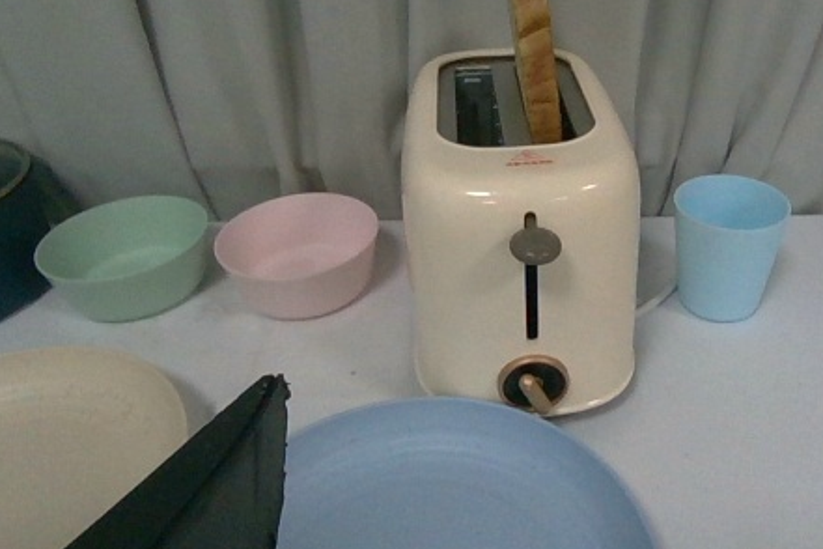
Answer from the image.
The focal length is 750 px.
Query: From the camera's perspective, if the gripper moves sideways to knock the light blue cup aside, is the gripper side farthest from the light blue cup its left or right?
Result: left
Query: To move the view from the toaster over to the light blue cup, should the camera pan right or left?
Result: right
